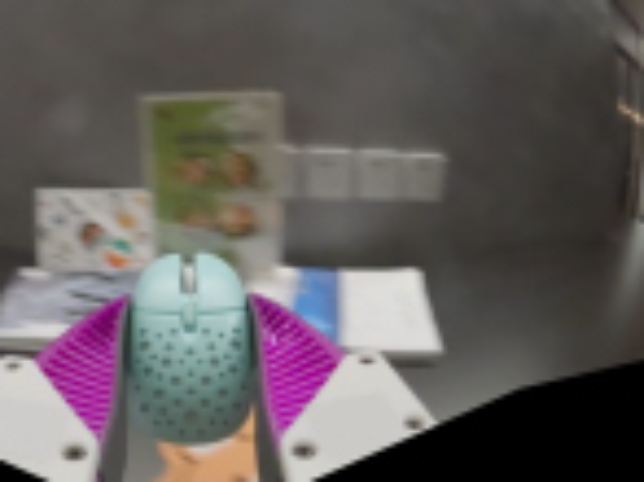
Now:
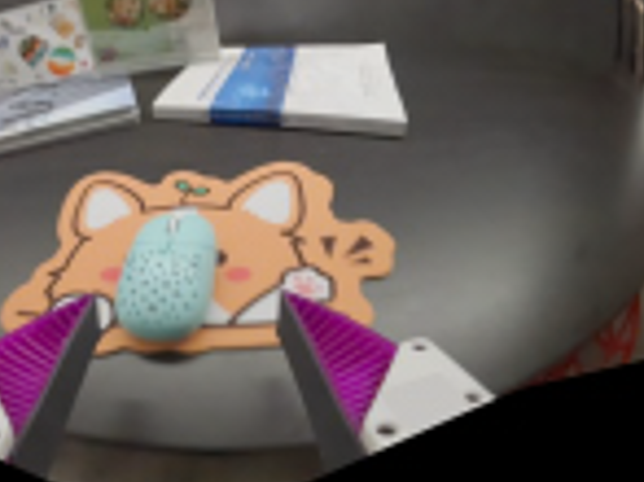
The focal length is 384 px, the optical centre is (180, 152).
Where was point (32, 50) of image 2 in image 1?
[90, 235]
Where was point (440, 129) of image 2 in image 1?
[462, 351]
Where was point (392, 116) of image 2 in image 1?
[428, 346]
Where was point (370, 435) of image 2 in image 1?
on the gripper
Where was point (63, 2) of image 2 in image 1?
[131, 195]
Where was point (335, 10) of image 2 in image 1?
[378, 234]
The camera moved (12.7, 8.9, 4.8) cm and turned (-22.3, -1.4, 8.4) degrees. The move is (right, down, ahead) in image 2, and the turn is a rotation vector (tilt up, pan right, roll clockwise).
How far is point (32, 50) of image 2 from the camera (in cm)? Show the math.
Same point in image 1: (90, 235)
Lens distortion: too large to triangulate
Depth by eye: about 64.1 cm
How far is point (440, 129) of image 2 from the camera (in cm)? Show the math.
Same point in image 1: (462, 351)
Lens distortion: too large to triangulate
Depth by eye: about 37.0 cm
